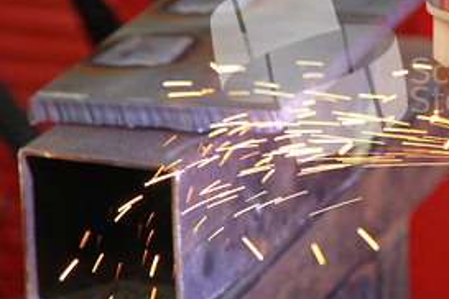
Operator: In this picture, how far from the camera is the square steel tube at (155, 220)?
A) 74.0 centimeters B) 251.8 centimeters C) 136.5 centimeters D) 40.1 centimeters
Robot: A) 74.0 centimeters
